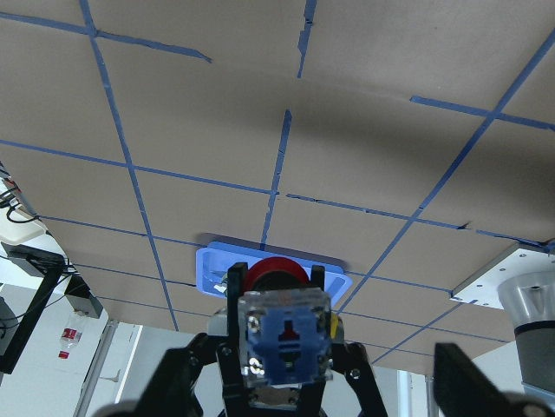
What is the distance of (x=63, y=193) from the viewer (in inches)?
29.65

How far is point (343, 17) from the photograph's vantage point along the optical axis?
15.87 inches

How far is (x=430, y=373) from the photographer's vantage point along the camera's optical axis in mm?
1490

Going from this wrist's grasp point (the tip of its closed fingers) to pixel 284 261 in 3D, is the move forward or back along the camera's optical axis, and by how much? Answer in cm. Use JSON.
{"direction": "forward", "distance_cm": 5.5}

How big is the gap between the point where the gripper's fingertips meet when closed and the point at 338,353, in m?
0.06

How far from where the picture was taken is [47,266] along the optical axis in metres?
1.26

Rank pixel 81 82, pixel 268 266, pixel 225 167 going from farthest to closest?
1. pixel 225 167
2. pixel 81 82
3. pixel 268 266

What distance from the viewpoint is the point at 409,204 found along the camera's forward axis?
0.65 m

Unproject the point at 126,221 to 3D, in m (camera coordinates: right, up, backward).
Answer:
(-0.317, -0.031, -0.814)

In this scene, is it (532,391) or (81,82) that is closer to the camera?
(81,82)

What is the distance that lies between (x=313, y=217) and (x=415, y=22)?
384mm

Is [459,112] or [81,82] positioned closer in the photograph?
[459,112]

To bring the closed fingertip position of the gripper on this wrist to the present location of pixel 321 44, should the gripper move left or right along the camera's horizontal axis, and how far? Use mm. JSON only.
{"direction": "right", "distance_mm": 31}

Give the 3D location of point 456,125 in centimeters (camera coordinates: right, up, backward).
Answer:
(21.7, 10.0, -49.9)

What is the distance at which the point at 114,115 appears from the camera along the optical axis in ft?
1.85

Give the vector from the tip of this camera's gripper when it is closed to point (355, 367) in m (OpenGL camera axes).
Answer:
(0.026, -0.022, -0.045)

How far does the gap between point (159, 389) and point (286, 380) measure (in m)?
0.05

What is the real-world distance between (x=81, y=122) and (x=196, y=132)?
0.17 m

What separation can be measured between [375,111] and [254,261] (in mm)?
466

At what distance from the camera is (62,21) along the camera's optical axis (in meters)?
0.45

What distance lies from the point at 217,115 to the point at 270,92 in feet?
0.28

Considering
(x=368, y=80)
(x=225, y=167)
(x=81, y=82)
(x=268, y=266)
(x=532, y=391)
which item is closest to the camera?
(x=268, y=266)

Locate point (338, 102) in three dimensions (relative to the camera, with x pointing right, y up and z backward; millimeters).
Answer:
(69, 126, -493)

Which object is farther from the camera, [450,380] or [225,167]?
[225,167]

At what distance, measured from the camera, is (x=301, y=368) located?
14.7cm

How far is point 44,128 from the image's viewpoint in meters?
0.60

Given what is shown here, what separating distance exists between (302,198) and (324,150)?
12.5 centimetres
